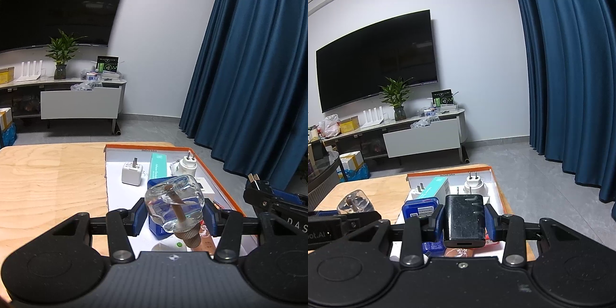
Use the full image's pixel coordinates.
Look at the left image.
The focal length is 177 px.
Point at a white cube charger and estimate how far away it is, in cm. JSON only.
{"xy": [132, 173], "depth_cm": 35.0}
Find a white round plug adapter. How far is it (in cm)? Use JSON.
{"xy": [187, 166], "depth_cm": 38.1}
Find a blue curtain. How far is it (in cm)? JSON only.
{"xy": [258, 82], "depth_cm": 98.6}
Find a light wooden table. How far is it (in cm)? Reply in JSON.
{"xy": [45, 185], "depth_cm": 28.6}
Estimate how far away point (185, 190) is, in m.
0.14
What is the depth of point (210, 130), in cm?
151.4
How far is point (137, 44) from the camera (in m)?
1.32
